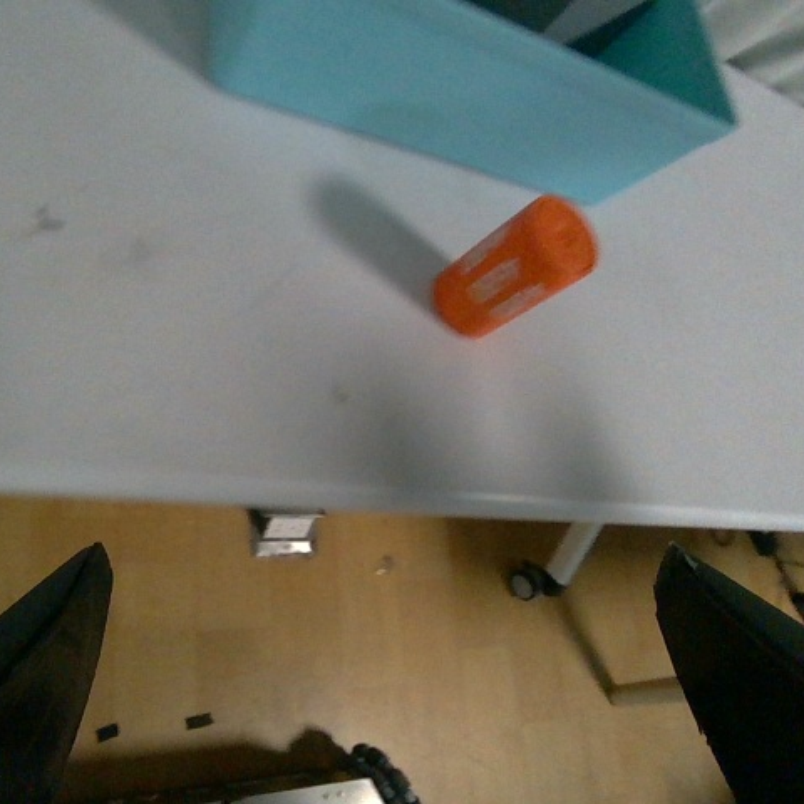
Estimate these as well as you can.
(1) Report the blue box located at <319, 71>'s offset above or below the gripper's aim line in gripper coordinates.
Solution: Up by 5.0 centimetres.
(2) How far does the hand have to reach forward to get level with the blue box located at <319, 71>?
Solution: 31.4 centimetres.
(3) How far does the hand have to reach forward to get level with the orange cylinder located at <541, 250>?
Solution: 23.3 centimetres.
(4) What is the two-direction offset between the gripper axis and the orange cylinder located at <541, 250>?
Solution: Right by 10.1 centimetres, then down by 2.2 centimetres.
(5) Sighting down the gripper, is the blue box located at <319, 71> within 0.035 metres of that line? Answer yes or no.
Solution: No.
